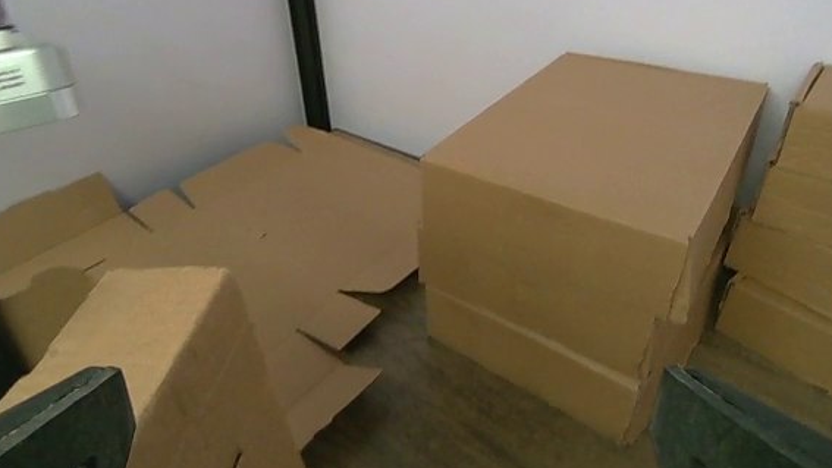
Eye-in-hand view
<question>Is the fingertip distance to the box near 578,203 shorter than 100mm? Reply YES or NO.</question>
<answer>NO.</answer>
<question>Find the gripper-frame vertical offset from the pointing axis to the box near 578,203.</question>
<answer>Down by 83mm.</answer>
